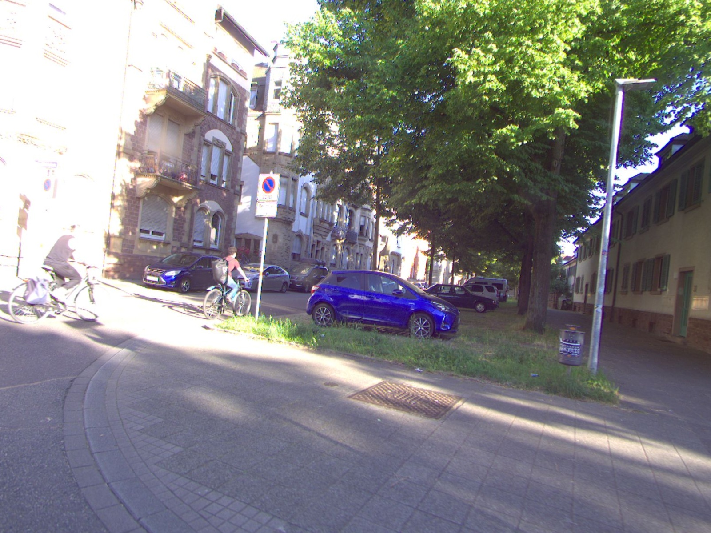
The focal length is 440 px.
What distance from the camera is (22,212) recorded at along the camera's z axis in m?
15.2

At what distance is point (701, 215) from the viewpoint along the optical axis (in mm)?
14202

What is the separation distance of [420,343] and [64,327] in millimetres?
6201

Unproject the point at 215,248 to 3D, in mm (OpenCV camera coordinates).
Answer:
(-8092, -1017, 25297)

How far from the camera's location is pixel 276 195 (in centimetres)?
989

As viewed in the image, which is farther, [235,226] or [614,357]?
[235,226]

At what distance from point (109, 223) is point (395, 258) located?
1834 inches

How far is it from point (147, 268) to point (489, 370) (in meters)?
14.9

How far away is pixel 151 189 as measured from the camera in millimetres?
20011

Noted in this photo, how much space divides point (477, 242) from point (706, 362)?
2210 cm

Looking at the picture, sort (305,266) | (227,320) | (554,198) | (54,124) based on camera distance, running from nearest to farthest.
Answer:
(227,320)
(554,198)
(54,124)
(305,266)

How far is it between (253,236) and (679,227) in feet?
82.4

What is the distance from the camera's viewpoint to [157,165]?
748 inches

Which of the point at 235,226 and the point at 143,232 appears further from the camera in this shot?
the point at 235,226

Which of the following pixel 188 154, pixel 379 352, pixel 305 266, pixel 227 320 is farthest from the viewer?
pixel 305 266

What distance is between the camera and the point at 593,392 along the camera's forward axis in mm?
5935

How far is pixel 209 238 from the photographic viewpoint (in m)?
24.4

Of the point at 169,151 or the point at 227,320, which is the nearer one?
the point at 227,320

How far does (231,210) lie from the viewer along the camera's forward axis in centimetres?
2601

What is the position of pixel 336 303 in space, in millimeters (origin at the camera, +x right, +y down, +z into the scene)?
(-483, 892, 10952)

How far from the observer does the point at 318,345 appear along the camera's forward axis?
783 cm

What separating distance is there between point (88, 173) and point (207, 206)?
713 centimetres

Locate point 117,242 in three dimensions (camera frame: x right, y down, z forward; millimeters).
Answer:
(-10047, -976, 18530)
